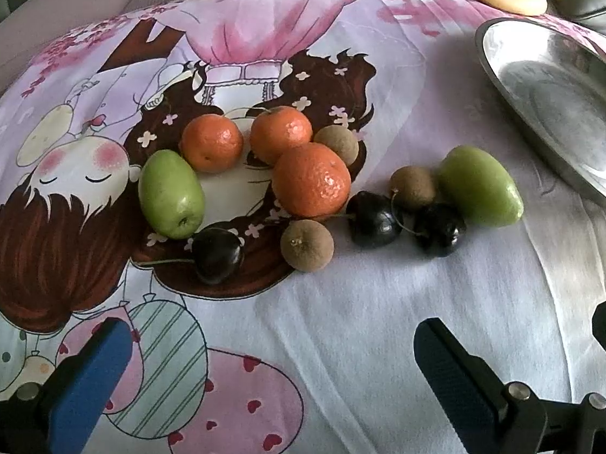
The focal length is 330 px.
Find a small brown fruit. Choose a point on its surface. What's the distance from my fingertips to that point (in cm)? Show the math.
Where the fingertips would meet: pixel (271, 312), depth ≈ 13.1 cm
Small brown fruit: pixel (304, 243), depth ≈ 15.6 cm
Forward = object depth - fingertip depth = 15.6 - 13.1 = 2.5 cm
Right of the fingertips ≈ 1.6 cm
Down from the fingertips ≈ -2.7 cm
Total distance = √(forward² + right² + down²) = √(2.5² + 1.6² + (-2.7)²) = 4.0 cm
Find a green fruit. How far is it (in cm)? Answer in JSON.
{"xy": [472, 177], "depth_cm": 14.8}
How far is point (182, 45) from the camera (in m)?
0.276
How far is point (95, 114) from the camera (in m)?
0.239
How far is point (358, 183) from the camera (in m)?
0.189
